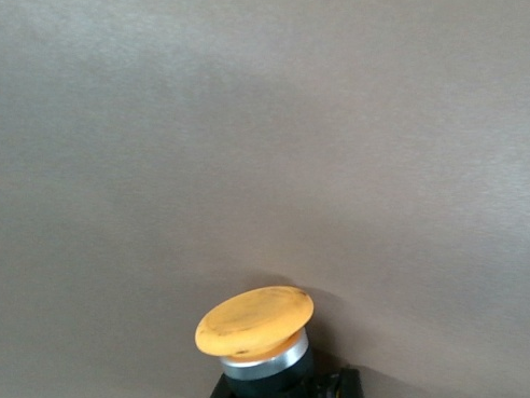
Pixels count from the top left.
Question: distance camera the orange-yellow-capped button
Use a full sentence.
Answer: The picture puts the orange-yellow-capped button at a depth of 0.124 m.

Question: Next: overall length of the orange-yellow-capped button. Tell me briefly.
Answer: Lengthwise, the orange-yellow-capped button comes in at around 0.037 m.

